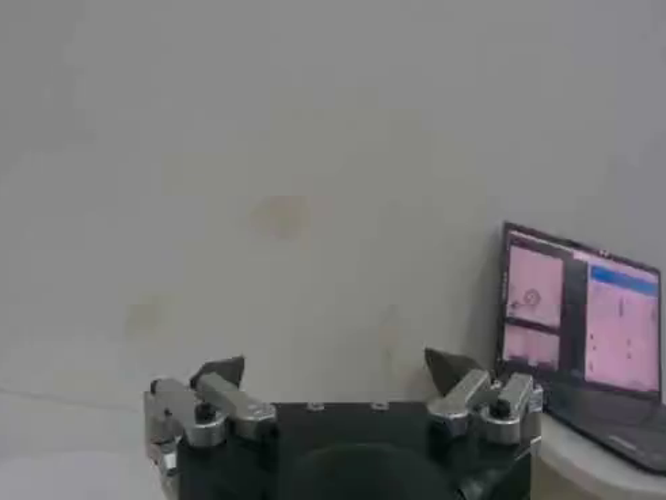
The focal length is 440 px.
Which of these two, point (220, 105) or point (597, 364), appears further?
point (597, 364)

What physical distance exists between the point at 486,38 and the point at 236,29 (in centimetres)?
39.0

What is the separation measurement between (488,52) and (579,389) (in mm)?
551

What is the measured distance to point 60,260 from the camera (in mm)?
568

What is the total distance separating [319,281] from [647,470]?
435 millimetres

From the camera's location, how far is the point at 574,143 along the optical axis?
2.554ft

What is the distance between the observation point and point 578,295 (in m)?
0.751

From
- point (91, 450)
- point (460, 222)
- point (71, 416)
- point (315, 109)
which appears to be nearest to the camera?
point (91, 450)

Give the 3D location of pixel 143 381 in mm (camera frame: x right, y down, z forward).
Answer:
(-268, 184, 608)

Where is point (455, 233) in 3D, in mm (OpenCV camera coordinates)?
(197, -27, 727)

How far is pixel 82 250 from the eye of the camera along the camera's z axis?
1.884ft

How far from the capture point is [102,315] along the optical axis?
0.588 metres

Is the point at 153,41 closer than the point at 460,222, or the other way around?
the point at 153,41

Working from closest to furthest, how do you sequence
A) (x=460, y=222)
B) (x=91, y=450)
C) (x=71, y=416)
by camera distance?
(x=91, y=450) < (x=71, y=416) < (x=460, y=222)

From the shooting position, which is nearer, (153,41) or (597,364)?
(153,41)

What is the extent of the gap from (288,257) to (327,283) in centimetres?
7.3

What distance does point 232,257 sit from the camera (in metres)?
0.630

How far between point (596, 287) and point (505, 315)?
19.8cm

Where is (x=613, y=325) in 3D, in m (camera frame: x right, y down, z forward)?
(0.478, 0.128, 0.764)

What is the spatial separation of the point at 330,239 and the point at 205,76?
0.287 metres

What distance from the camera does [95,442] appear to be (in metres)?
0.505

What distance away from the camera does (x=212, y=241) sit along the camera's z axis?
620 millimetres

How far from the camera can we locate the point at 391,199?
68.9 centimetres
